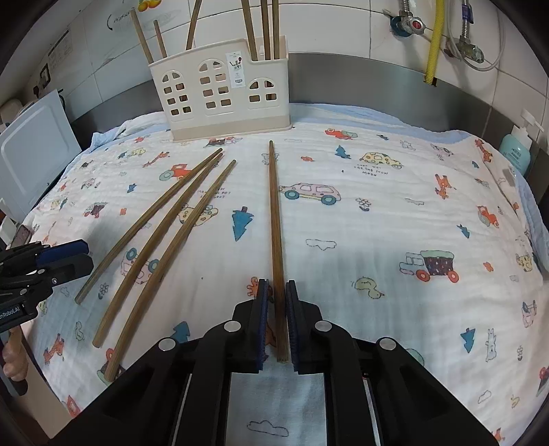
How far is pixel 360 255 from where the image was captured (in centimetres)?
14.2

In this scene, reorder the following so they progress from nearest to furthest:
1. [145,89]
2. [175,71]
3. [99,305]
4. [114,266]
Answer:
1. [99,305]
2. [114,266]
3. [175,71]
4. [145,89]

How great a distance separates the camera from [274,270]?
0.454 ft

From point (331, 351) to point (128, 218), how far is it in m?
0.22

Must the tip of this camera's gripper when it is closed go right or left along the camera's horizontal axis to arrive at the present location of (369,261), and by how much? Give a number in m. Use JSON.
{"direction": "right", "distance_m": 0.066}

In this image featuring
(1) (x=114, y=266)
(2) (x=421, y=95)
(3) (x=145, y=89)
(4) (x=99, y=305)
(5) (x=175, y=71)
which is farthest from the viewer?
(3) (x=145, y=89)

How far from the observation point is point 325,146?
0.24 m

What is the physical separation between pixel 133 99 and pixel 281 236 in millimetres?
498

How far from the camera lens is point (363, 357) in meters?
0.07

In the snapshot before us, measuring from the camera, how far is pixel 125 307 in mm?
125

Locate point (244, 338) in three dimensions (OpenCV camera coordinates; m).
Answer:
(-0.011, 0.041, 0.074)

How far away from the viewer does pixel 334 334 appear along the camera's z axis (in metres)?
0.07

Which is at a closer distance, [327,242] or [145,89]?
[327,242]

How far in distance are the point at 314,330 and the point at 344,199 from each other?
0.13m

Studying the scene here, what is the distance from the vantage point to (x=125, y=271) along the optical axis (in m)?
0.15

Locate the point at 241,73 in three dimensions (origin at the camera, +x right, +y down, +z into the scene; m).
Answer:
(-0.041, -0.203, 0.209)

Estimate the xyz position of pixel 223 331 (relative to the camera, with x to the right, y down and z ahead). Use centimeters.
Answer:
(-2.0, 3.8, 7.4)

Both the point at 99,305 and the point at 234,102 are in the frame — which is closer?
the point at 99,305

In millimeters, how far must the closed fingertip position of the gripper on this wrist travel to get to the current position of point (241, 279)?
25

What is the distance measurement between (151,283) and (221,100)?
0.24m

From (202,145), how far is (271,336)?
0.862 ft

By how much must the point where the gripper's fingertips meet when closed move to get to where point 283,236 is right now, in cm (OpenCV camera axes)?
(0.6, -3.4, 2.8)

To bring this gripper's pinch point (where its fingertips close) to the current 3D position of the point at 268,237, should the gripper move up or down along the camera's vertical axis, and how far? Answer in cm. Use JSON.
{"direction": "up", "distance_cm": 3.3}

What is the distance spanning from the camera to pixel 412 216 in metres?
0.16

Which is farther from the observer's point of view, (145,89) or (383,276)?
(145,89)

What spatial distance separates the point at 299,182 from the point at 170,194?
0.438ft

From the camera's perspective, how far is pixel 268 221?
6.58 inches
